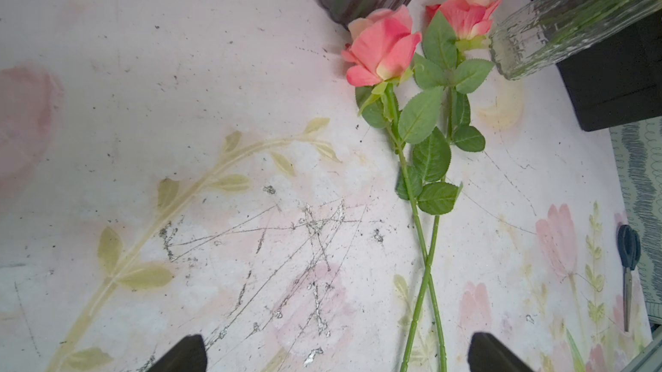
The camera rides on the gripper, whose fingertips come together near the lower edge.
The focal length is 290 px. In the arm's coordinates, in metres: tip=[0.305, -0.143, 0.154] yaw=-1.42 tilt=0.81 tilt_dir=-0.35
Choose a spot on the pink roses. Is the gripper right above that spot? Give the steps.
Pink roses: at (380, 50)
Where the gripper would land: (254, 298)
Error right in the image ≈ 0.082 m
Error up in the image ≈ 0.186 m
Image right, in the arm's axes = (cos(yaw), sin(yaw)) = (cos(-1.42), sin(-1.42)) = (0.150, -0.989)
Image up, in the arm's axes = (-sin(yaw), cos(yaw)) = (0.989, 0.150)
Move = error right · image right + error up · image up = 0.082 · (0.150, -0.989) + 0.186 · (0.989, 0.150) = (0.196, -0.053) m
Target = tip + move = (0.305, -0.143) + (0.196, -0.053) = (0.501, -0.196) m
Length of the move = √(0.196² + (-0.053)²) = 0.203 m
Lined up (within 0.02 m)? 0.203 ≥ 0.02, so no
